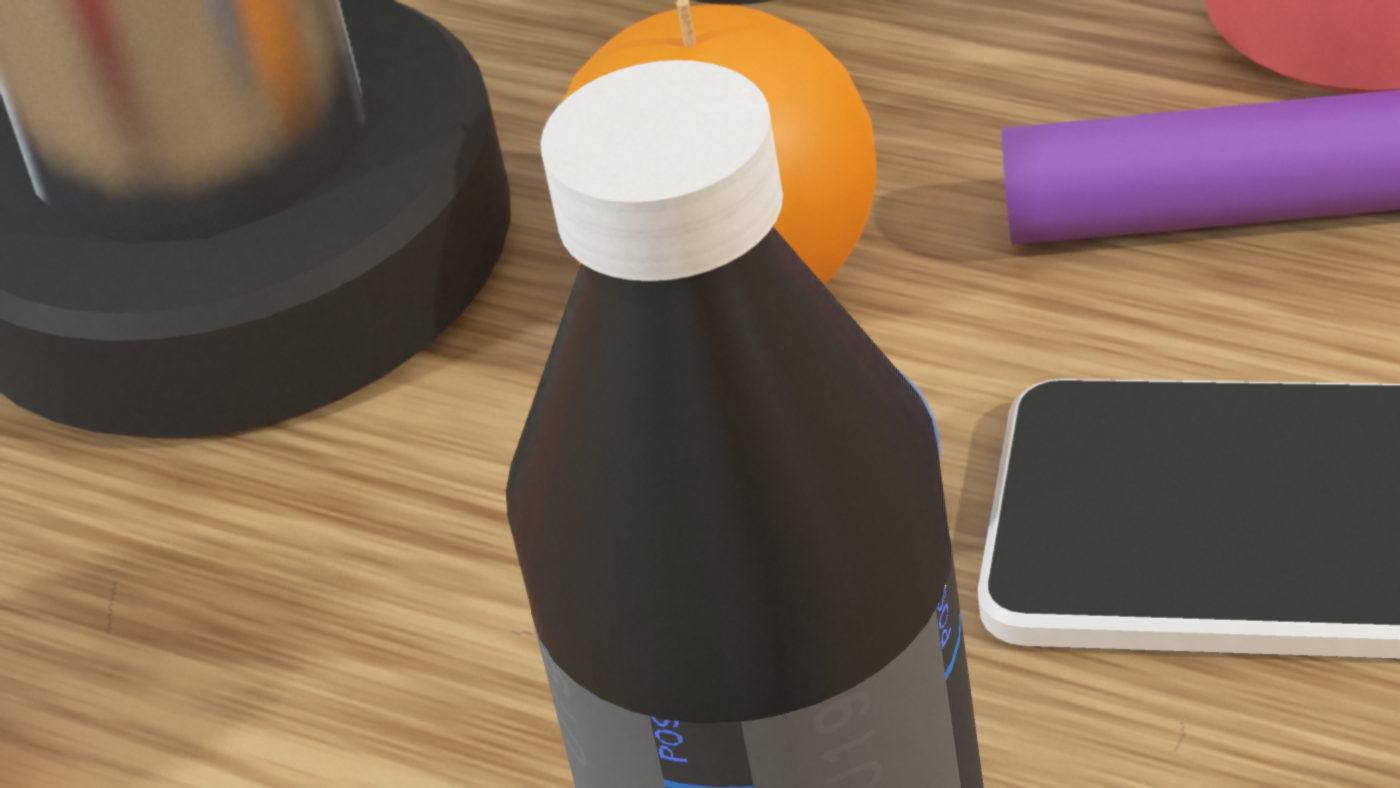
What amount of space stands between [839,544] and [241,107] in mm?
274

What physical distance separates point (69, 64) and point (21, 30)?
0.012m

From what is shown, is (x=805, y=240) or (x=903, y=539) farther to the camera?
(x=805, y=240)

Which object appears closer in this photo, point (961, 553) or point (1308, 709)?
point (1308, 709)

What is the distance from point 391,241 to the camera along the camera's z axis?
0.695 meters

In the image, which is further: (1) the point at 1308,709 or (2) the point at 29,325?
(2) the point at 29,325

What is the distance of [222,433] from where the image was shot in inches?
27.85

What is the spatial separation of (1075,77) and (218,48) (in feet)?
0.659

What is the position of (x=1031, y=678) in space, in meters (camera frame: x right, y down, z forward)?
(0.062, 0.053, 0.620)

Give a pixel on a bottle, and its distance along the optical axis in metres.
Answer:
[726,477], 0.442 metres

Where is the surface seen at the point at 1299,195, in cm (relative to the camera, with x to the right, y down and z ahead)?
(12.5, -4.1, 69.4)

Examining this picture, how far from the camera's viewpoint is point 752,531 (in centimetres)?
44.4

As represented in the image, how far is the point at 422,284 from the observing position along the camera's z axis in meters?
0.705

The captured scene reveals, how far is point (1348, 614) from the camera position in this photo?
24.00 inches

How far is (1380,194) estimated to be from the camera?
69.3cm

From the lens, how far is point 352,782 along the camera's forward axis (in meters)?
0.626

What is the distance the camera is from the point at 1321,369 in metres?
0.673

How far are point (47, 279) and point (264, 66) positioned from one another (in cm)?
6.6
